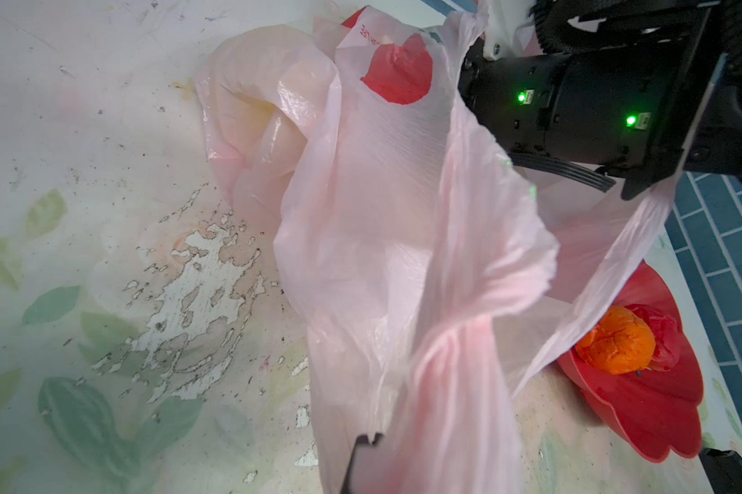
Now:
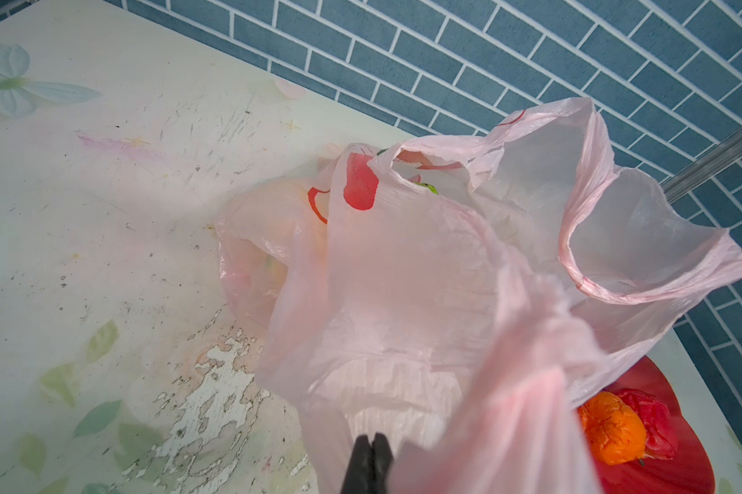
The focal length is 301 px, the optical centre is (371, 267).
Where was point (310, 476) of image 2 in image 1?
[314, 376]
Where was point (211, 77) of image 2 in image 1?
out of view
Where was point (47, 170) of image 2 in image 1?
out of view
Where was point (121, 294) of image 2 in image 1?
[64, 158]
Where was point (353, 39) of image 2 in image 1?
out of view
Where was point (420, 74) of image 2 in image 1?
out of view
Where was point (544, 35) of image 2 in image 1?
out of view
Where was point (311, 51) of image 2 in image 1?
out of view
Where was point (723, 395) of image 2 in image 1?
[708, 319]
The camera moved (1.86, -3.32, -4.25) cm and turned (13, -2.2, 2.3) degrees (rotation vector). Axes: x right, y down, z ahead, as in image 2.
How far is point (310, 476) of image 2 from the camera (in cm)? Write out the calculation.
Same point in image 1: (314, 376)
Lens distortion: small, but non-square pixels can throw off triangulation
Depth ≈ 23.8 cm
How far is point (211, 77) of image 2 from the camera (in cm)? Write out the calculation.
Same point in image 1: out of view, so can't triangulate
Depth ≈ 45.3 cm
